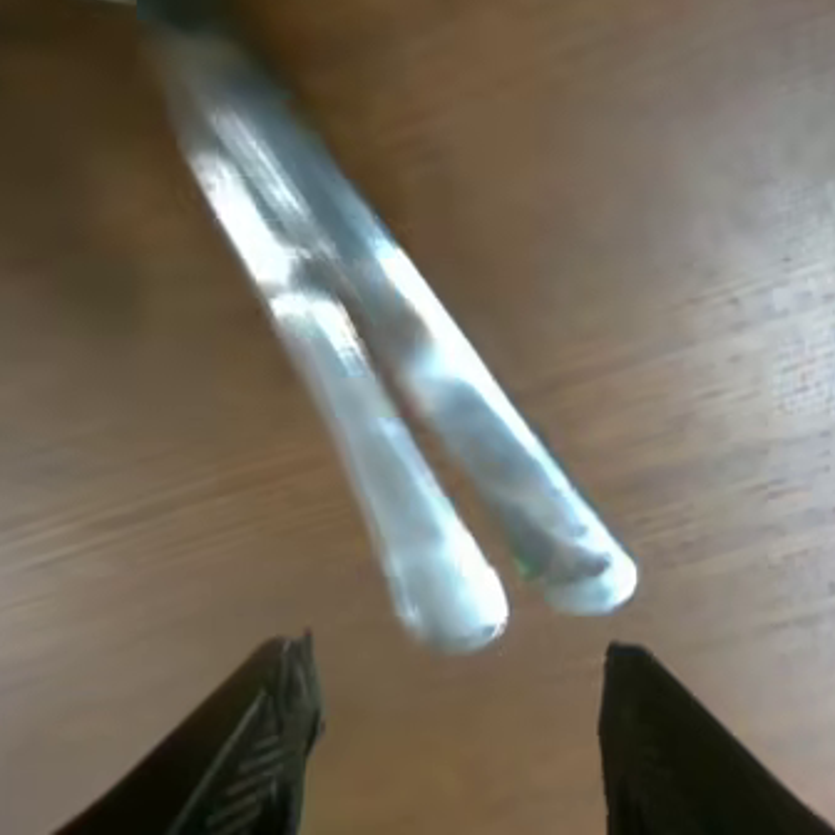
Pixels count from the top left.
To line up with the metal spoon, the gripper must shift left.
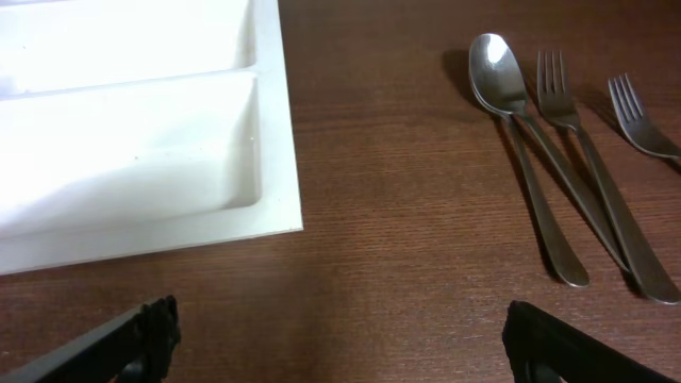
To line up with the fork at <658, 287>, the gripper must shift right.
